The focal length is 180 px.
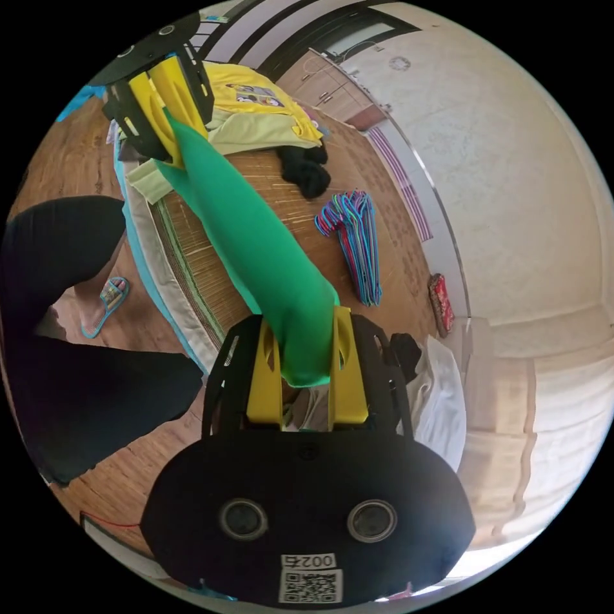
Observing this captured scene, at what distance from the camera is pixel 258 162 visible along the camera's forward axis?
0.478 m

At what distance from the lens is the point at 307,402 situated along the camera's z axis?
42.6 cm

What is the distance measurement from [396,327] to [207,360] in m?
0.966

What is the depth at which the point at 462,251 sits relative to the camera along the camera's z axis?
1613 millimetres

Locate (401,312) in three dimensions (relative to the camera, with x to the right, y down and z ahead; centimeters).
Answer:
(59.1, 3.2, 104.5)

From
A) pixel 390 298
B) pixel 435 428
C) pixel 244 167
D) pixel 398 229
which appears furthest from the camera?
pixel 398 229

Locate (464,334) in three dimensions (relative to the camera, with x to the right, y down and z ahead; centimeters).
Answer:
(186.9, 31.4, 166.0)

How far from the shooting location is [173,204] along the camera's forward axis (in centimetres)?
27.8

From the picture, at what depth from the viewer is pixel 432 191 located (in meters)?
1.535

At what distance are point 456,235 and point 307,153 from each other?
2025 millimetres

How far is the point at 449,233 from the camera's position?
5.355 ft

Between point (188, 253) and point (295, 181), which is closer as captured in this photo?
point (188, 253)

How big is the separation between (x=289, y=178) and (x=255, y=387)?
673 mm

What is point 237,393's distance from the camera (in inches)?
2.55

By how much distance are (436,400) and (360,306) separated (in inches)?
20.28

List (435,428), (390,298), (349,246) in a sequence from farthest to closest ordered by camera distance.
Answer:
1. (390,298)
2. (349,246)
3. (435,428)

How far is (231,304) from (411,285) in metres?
1.358

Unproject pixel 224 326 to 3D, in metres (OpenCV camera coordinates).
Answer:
(-0.163, 0.037, 0.337)

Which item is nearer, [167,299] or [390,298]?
[167,299]

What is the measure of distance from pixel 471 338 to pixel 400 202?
173.6 centimetres

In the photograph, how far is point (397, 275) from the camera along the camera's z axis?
1108mm

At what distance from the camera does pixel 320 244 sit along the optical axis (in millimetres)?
614

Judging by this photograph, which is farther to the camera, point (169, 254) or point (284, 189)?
point (284, 189)
